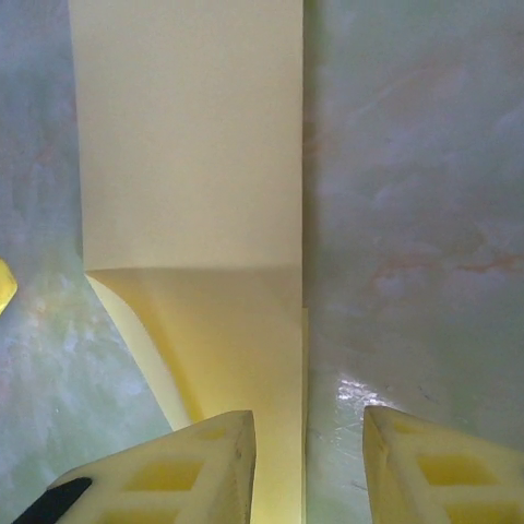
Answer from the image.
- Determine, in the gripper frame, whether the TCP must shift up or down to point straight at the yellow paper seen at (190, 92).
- up
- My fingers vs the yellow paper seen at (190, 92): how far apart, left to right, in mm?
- 34 mm to the left
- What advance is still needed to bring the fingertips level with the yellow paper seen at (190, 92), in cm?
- 6.4 cm
